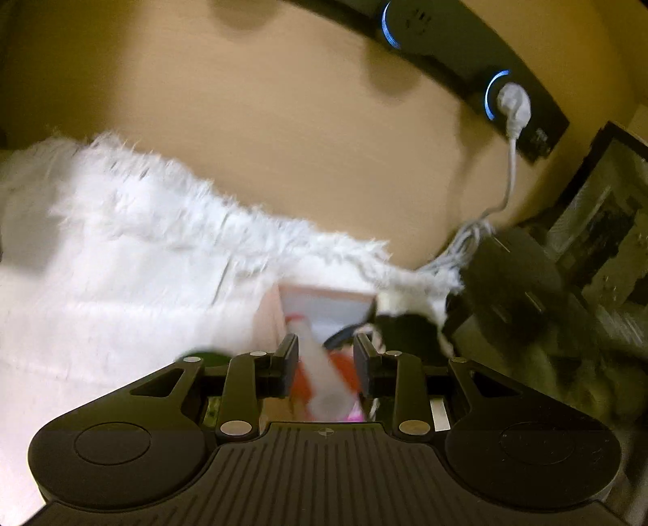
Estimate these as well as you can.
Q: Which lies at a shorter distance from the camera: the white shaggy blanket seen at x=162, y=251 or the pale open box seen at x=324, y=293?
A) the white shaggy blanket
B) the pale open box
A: A) the white shaggy blanket
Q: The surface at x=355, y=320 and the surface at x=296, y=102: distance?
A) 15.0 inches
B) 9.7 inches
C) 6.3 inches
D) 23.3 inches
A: B) 9.7 inches
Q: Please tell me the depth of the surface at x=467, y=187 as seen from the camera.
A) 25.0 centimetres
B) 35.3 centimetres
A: B) 35.3 centimetres
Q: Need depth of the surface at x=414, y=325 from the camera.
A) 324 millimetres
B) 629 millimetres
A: A) 324 millimetres
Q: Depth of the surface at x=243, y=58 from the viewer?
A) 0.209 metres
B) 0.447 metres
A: A) 0.209 metres
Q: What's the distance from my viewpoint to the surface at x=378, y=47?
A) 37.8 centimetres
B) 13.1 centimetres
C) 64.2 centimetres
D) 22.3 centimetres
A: D) 22.3 centimetres
